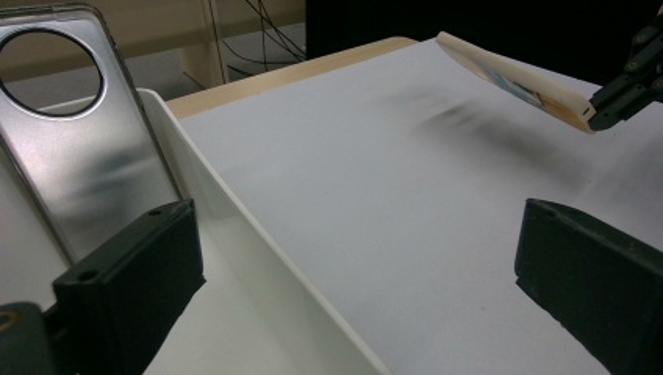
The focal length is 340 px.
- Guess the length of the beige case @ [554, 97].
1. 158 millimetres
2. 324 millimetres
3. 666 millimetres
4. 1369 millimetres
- 1.
